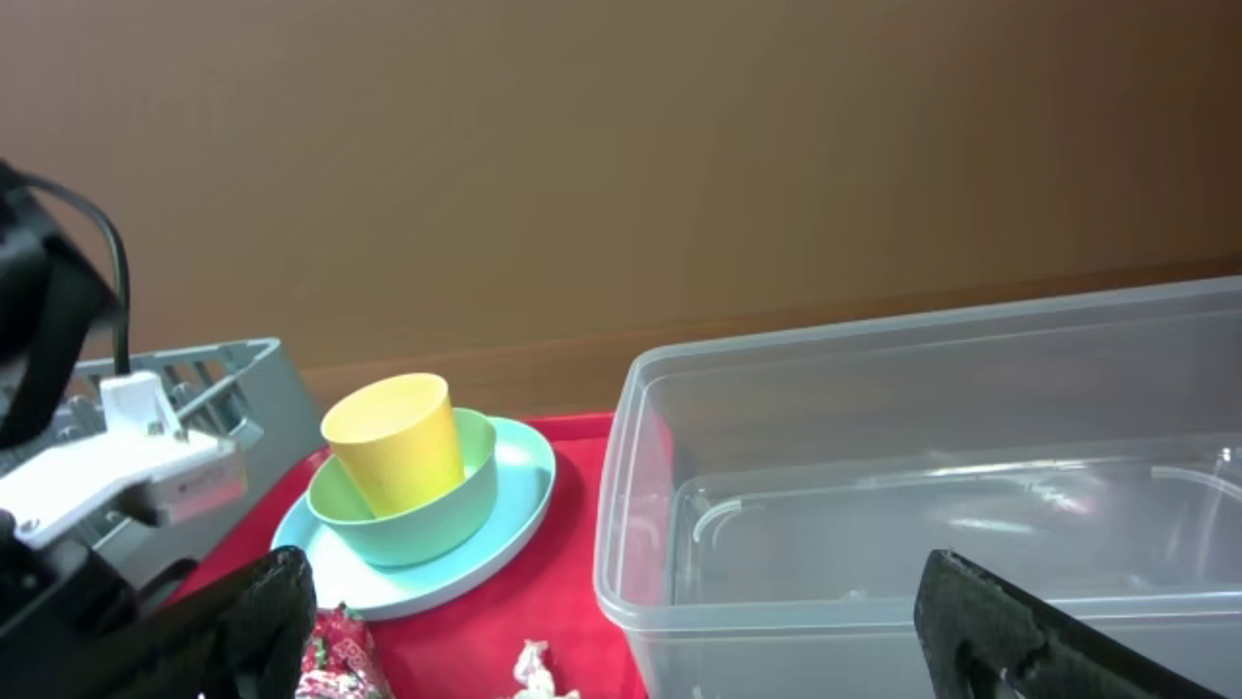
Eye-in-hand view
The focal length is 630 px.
width across the yellow cup = 64 millimeters
the red tray distance from viewpoint = 317 millimeters
